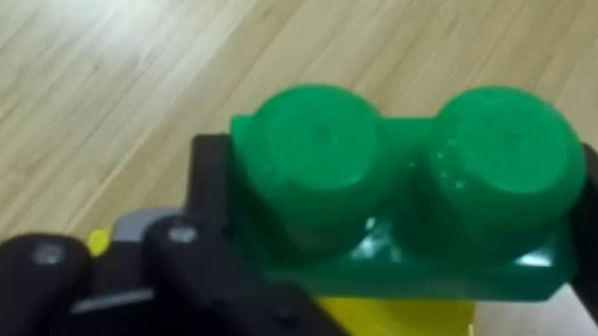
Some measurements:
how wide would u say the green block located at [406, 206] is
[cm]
That'd be about 3.2 cm.

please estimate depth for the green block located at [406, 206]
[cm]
The green block located at [406, 206] sits about 14.6 cm away.

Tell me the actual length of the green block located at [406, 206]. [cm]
Around 5.6 cm long.

